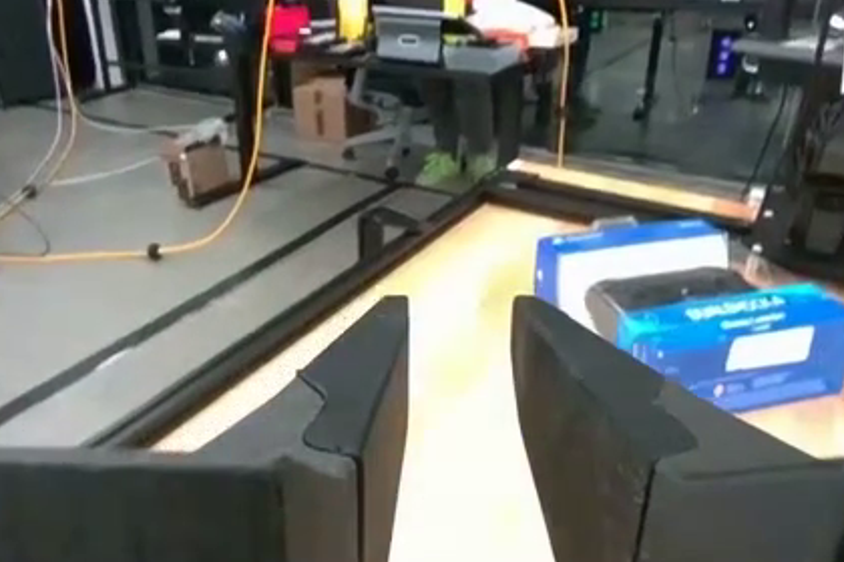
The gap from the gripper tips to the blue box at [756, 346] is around 0.414 m.
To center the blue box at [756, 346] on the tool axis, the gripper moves 0.234 m to the right and 0.178 m down.
